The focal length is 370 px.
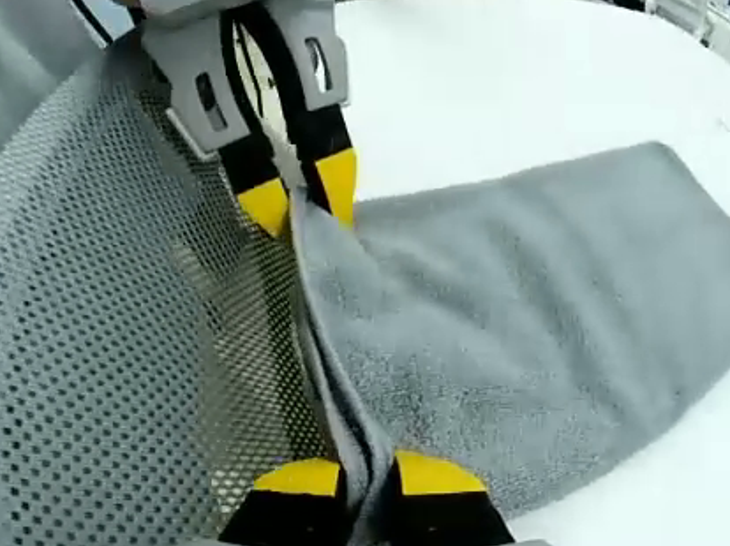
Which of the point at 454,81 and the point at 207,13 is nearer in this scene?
the point at 207,13

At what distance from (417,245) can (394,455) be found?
119 mm

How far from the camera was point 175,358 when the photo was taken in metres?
0.128

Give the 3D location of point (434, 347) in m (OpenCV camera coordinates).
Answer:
(0.032, 0.034, 0.164)

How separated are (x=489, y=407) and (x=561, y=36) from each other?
61.6cm

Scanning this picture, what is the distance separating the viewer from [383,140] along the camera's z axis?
299 millimetres

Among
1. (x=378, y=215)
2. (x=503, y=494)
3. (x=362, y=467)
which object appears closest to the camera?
(x=362, y=467)

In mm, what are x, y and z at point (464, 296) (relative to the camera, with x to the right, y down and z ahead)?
(50, 12, 183)

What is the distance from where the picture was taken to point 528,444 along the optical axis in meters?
0.140

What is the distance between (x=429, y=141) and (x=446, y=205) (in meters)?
0.105

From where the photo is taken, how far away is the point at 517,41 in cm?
43.5

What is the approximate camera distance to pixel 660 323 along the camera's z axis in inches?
6.62

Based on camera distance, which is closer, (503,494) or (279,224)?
(503,494)

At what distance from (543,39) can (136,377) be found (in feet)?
2.072

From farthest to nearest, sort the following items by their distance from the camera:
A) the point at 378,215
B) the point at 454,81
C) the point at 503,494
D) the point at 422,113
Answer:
the point at 454,81
the point at 422,113
the point at 378,215
the point at 503,494

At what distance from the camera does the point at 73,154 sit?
0.107m

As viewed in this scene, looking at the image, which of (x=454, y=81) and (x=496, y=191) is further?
(x=454, y=81)

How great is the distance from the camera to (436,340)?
16.7 cm

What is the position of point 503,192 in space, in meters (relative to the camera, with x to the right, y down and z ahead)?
(0.087, -0.051, 0.221)

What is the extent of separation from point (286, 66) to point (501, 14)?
58.5 centimetres

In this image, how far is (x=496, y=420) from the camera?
14.7 cm

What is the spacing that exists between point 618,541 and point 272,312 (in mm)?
217

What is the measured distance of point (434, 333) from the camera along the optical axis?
0.169m
